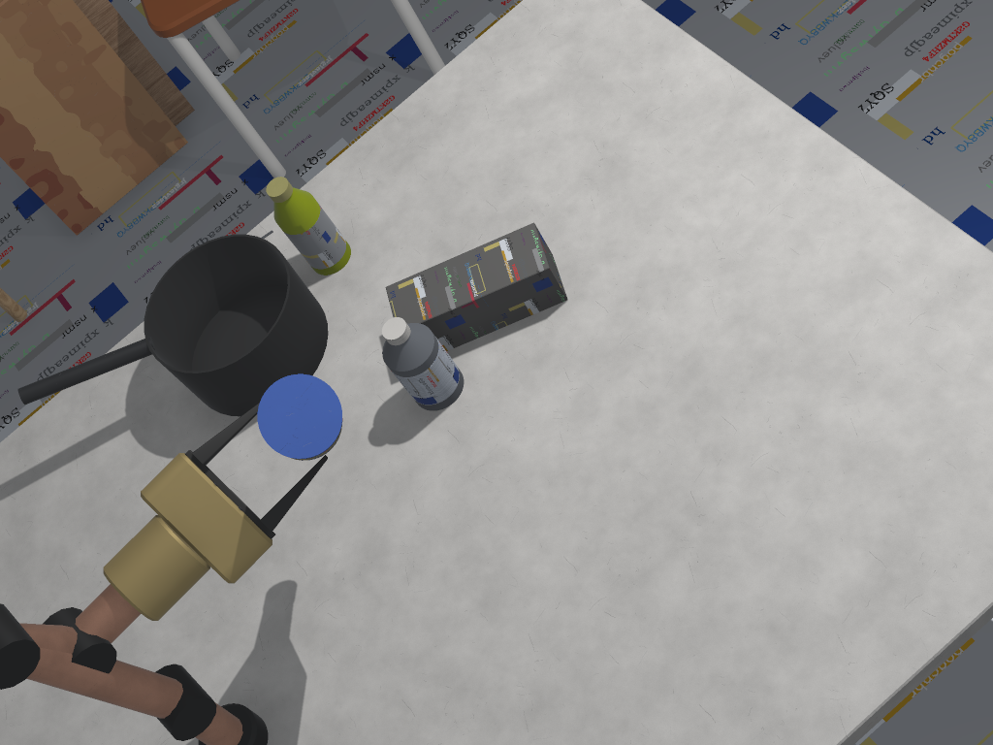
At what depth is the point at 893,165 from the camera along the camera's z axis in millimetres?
2809

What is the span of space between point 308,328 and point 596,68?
512 mm

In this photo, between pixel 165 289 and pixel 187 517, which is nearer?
pixel 187 517

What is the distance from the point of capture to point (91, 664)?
158.3cm

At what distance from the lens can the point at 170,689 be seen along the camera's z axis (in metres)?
1.687

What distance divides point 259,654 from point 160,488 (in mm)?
359

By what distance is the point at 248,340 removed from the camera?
2.127m

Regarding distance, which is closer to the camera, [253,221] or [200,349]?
[200,349]

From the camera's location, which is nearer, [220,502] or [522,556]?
[220,502]

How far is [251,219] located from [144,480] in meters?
1.276

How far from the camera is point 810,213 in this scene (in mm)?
1928

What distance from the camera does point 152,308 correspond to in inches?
81.50

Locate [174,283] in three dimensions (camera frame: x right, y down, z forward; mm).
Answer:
(-408, -112, 2096)

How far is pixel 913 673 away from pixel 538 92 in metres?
0.933

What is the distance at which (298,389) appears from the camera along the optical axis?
1488mm

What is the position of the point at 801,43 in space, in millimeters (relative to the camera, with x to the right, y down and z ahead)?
(554, -598, 3012)

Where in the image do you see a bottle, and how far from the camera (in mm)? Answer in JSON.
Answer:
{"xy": [300, 417], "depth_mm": 1486}

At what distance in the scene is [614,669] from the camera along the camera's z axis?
5.668 feet
